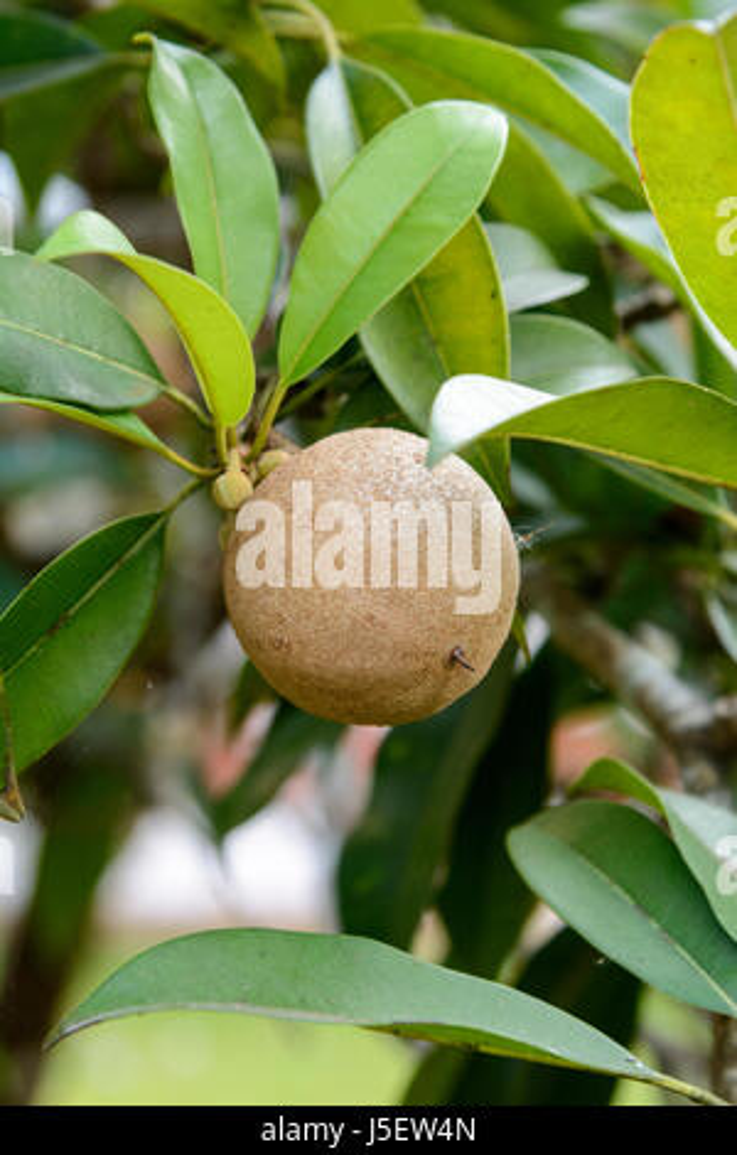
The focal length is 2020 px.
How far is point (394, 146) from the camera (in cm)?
44.9
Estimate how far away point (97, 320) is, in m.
0.450
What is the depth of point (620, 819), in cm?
50.2
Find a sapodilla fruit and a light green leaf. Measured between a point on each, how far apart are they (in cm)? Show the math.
Sapodilla fruit: at (367, 618), depth ~ 41.5 cm
Light green leaf: at (345, 994), depth ~ 42.3 cm
Gap in the image plane ~ 7.9 cm
Depth gap = 42.3 - 41.5 = 0.8 cm
Straight-line distance = sqrt(gap in the image plane**2 + depth gap**2) = sqrt(7.9**2 + 0.8**2) = 7.9 cm
